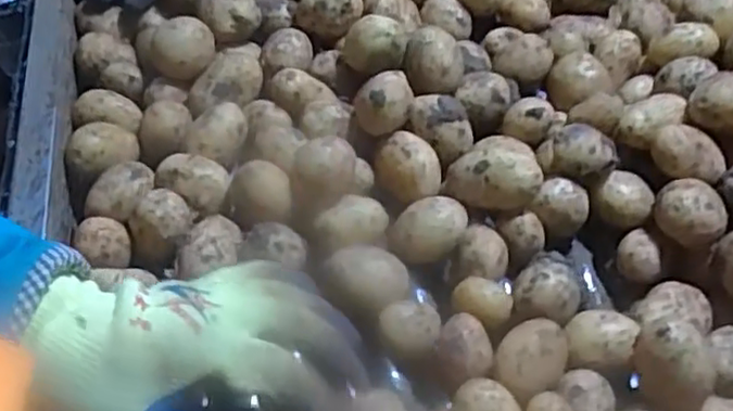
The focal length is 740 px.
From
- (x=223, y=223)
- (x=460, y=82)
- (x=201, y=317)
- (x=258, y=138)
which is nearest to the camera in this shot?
(x=201, y=317)

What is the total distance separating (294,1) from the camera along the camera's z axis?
0.623 m

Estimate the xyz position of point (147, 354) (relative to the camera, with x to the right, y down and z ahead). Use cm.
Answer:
(-10.1, 6.8, 32.9)

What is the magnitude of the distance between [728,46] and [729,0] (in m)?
0.098

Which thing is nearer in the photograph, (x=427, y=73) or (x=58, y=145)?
(x=58, y=145)

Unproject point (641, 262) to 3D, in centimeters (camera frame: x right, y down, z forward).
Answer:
(19.0, 4.0, 52.5)

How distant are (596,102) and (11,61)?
0.465 m

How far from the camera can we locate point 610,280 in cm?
55.7

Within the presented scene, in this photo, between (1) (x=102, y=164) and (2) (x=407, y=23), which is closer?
(1) (x=102, y=164)

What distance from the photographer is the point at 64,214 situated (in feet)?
1.600

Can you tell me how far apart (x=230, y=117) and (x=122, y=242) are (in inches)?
4.87

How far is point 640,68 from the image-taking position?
64.6 centimetres

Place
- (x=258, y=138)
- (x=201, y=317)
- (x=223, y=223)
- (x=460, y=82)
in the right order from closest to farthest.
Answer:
(x=201, y=317) → (x=223, y=223) → (x=258, y=138) → (x=460, y=82)

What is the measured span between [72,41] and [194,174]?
0.191m

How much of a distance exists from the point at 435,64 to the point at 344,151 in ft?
0.391

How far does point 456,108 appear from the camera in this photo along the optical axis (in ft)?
1.838

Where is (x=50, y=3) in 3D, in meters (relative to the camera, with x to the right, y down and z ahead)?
(-0.256, -0.163, 0.582)

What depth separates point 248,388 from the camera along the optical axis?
339 mm

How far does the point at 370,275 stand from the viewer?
482mm

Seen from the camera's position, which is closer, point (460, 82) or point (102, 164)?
point (102, 164)

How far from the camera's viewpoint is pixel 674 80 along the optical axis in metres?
0.592

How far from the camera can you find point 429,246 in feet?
1.663

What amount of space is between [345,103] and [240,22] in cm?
12.3
